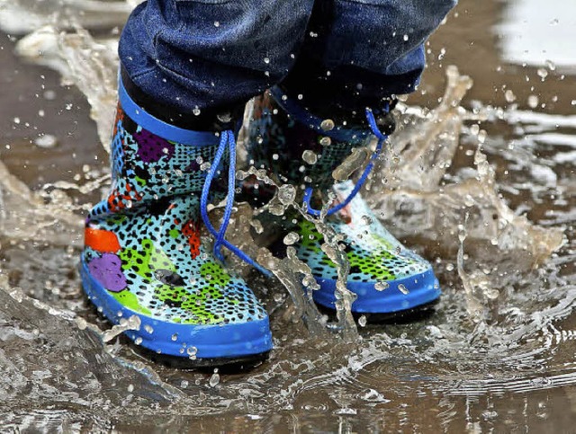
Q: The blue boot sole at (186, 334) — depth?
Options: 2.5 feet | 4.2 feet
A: 4.2 feet
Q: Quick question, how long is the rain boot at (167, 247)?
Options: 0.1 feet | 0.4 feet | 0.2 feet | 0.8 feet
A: 0.8 feet
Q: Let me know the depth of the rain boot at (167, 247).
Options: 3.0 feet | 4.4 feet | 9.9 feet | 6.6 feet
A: 4.4 feet
